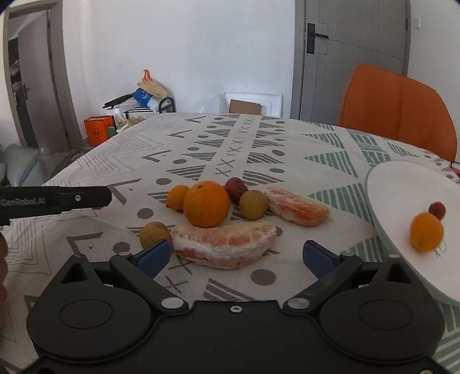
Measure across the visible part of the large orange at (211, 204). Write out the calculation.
Physical size ≈ 3.9 cm
Edge pixels: (183, 204), (229, 204)
Apparent size = 229 − 183 = 46 px
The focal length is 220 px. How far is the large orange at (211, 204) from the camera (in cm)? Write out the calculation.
Distance from the camera = focal length × physical size ÷ apparent size = 220 × 3.9 ÷ 46 = 18.7 cm
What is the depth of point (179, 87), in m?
1.62
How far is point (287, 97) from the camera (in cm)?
145.2
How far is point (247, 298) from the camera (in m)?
0.13
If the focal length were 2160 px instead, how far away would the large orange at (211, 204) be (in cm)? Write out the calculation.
Distance from the camera = focal length × physical size ÷ apparent size = 2160 × 3.9 ÷ 46 = 183.1 cm
